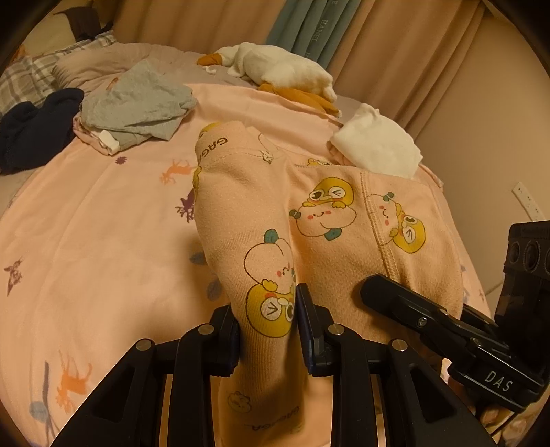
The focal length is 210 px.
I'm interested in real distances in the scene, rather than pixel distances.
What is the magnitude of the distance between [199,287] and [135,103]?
0.41 metres

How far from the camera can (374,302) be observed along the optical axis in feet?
0.32

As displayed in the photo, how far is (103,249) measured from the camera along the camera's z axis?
0.19 meters

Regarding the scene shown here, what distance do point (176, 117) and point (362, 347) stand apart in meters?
0.49

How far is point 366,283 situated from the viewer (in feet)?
0.33

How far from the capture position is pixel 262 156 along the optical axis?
0.377ft

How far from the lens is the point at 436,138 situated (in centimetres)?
101.6

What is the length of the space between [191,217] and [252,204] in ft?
0.66

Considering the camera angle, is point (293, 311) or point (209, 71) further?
point (209, 71)

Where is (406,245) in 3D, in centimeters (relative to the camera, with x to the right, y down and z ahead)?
(7.3, 0.6, 10.2)

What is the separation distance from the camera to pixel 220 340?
73mm

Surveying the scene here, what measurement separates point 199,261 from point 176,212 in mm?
82

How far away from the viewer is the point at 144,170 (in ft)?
0.96

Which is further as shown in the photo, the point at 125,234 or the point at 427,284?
the point at 125,234

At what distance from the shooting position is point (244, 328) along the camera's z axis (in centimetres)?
8.1

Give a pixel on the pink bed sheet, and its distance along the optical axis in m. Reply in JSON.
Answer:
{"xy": [103, 241], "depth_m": 0.198}

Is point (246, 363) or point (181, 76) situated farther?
point (181, 76)

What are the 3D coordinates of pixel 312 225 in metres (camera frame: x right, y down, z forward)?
(0.022, -0.006, 0.127)
